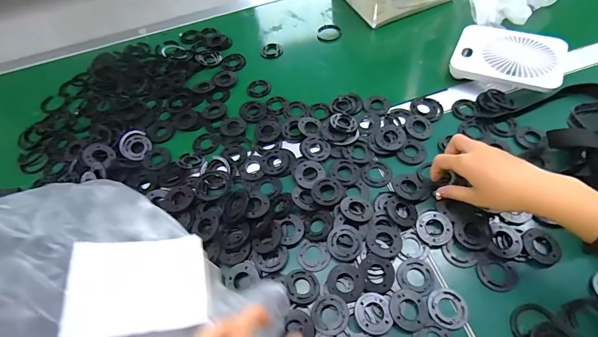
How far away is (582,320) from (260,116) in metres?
0.502

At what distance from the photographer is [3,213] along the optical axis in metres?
0.263

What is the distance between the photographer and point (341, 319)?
0.370 metres

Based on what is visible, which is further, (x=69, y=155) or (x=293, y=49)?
(x=293, y=49)

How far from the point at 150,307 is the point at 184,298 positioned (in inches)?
1.04

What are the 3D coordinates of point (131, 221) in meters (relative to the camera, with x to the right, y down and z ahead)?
(-0.161, 0.051, 0.306)

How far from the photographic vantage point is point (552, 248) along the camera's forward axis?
15.47 inches

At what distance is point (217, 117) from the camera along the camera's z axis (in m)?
0.562

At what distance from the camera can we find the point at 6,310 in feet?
0.726

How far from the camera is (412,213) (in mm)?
431

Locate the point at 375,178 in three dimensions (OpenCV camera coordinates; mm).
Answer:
(114, 14, 475)

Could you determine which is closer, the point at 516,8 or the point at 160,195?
the point at 160,195

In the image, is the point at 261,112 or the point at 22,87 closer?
the point at 261,112

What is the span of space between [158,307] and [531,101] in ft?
1.927

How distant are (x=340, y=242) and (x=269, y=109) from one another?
268mm

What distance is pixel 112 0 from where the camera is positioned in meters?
1.596

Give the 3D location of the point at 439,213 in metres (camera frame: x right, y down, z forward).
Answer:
(0.185, 0.060, 0.421)

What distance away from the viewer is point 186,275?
28.4 cm

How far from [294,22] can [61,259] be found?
2.032 ft

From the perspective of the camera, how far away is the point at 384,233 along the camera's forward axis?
16.31 inches

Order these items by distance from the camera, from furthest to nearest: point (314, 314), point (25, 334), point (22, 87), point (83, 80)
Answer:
point (22, 87) > point (83, 80) > point (314, 314) > point (25, 334)

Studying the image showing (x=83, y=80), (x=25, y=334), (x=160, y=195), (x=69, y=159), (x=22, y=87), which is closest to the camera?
(x=25, y=334)

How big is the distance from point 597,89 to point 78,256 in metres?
0.731
